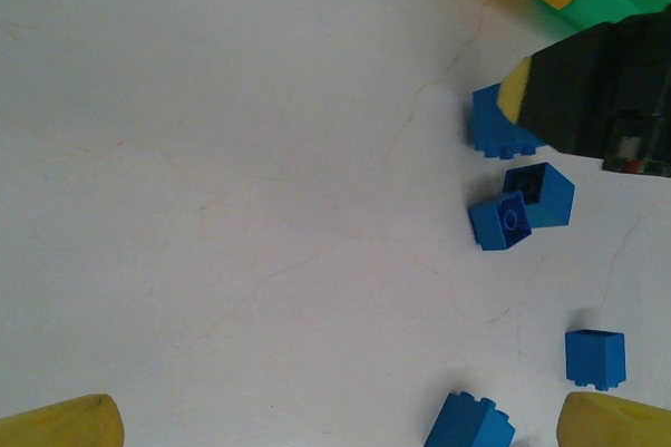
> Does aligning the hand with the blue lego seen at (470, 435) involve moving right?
Yes.
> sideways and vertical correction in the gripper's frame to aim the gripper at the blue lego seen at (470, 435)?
Right: 0.078m; down: 0.131m.
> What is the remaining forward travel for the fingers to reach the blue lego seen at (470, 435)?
0.112m.
